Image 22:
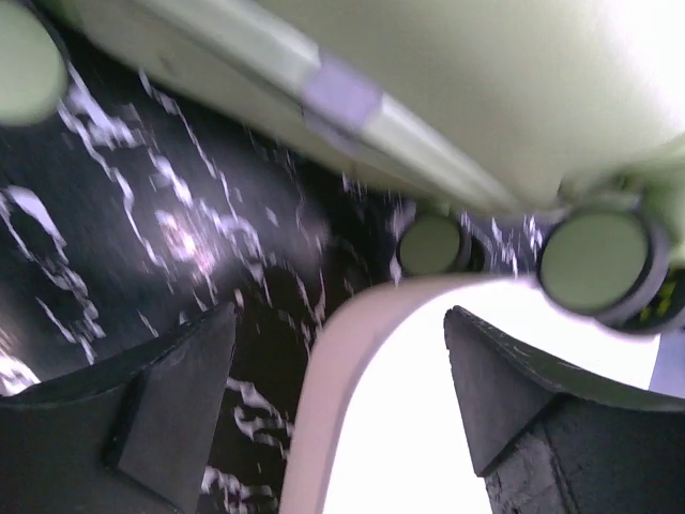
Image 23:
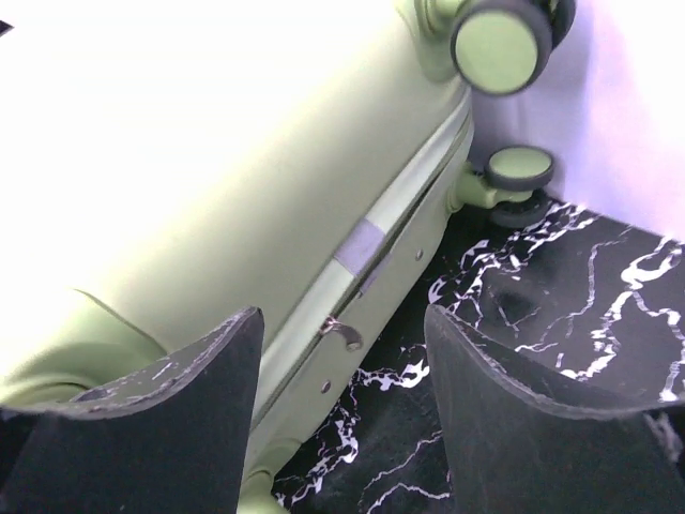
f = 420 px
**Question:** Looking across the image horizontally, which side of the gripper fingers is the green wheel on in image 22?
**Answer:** right

